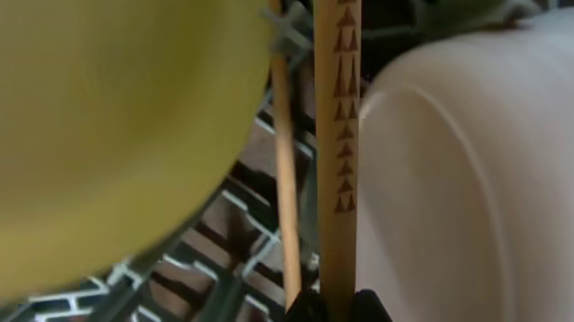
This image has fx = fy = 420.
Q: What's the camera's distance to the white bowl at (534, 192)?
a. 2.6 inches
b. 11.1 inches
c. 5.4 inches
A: a.
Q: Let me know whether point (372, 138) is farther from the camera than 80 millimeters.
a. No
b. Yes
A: b.
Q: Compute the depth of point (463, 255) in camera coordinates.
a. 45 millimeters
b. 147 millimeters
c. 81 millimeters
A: c.
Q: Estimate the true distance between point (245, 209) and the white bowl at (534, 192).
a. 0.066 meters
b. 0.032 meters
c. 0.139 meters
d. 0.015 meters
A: c.
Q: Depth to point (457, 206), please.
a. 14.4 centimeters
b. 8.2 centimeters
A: b.
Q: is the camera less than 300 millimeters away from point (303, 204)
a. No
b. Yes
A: b.
